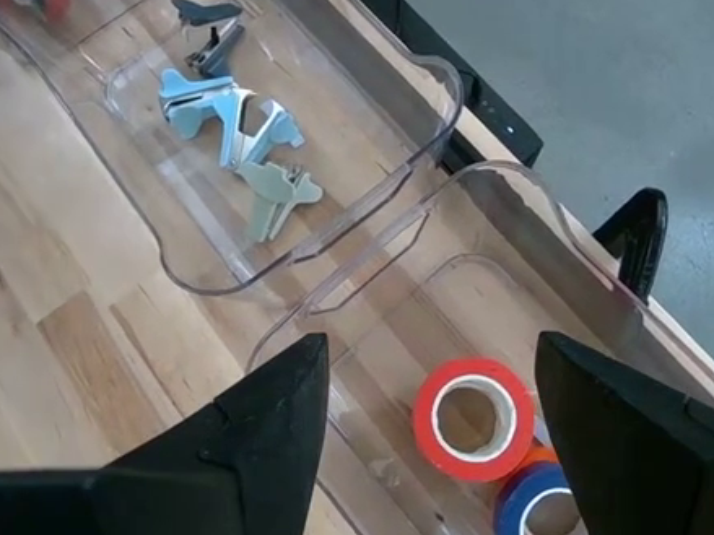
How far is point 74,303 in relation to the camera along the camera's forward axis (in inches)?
14.04

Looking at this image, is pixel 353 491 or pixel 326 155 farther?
pixel 326 155

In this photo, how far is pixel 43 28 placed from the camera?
0.42 meters

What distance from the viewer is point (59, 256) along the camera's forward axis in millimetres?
367

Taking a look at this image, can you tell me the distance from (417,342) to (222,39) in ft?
0.88

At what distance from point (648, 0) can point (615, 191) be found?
0.56 metres

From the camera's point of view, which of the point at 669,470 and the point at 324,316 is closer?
the point at 669,470

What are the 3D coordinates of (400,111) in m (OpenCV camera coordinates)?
(0.031, -0.108, 0.360)

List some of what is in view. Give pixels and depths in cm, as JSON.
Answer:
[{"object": "red-orange roll", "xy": [474, 417], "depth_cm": 30.8}, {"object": "blue-purple roll", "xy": [552, 514], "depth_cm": 28.1}]

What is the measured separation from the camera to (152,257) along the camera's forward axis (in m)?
0.36

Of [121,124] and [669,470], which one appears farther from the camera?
[121,124]

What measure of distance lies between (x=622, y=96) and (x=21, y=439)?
138.3 cm

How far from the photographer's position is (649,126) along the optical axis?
1239mm

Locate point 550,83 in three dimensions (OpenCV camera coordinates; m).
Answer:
(0.491, -0.466, 1.295)

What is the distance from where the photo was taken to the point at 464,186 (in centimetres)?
33.9

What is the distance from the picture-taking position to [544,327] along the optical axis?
0.32m

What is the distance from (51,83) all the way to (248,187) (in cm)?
18.0

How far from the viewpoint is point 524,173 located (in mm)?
308
